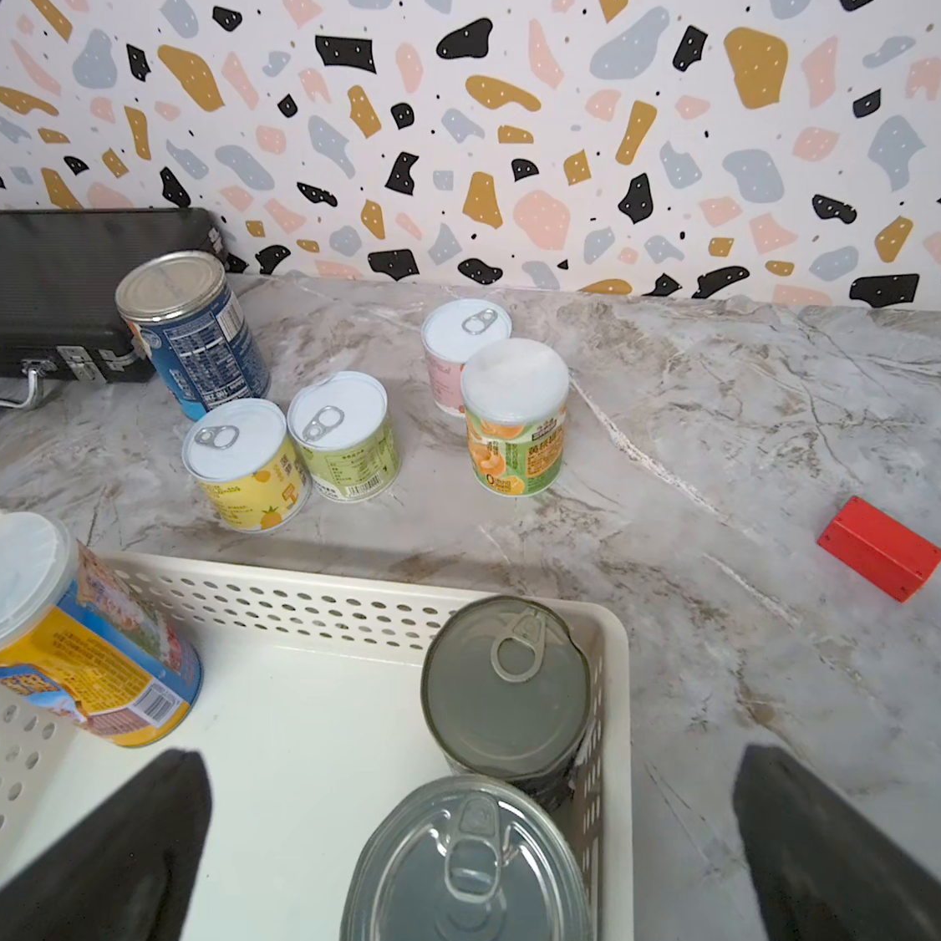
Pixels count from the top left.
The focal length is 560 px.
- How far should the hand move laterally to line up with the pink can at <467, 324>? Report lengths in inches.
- left by 0.4 in
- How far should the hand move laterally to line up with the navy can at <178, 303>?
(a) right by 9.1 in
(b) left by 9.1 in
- (b) left by 9.1 in
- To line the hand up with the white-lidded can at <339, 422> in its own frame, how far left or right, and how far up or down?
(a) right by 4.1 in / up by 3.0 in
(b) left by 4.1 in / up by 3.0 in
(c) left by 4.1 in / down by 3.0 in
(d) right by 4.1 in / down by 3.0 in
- (c) left by 4.1 in / down by 3.0 in
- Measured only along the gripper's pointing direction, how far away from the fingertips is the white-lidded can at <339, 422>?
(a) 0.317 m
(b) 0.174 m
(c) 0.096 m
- (a) 0.317 m
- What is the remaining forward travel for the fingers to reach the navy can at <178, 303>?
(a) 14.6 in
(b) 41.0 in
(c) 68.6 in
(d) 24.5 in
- (a) 14.6 in
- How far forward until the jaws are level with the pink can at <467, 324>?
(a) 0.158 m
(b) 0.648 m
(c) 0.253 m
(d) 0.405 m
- (d) 0.405 m
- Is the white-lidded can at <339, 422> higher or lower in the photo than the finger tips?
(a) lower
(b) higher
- (b) higher
